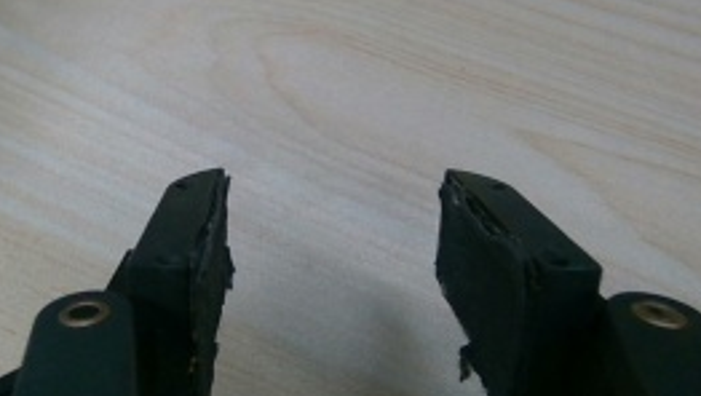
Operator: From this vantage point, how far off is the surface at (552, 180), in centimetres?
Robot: 14.4
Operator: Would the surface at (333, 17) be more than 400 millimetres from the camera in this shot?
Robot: Nope.
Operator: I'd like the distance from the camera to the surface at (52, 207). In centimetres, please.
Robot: 12.4
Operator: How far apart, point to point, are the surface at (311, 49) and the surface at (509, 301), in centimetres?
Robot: 9.6
